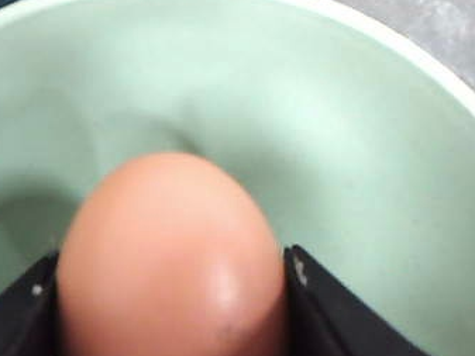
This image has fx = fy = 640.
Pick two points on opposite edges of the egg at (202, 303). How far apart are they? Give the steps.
Physical size ~ 3.9 cm
Opposite edges: (58, 306), (285, 302)
Size in pixels = sqrt((285 - 58)**2 + (306 - 302)**2) = 227 px
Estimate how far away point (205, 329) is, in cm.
9.9
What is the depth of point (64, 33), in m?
0.118
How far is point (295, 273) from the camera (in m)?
0.116
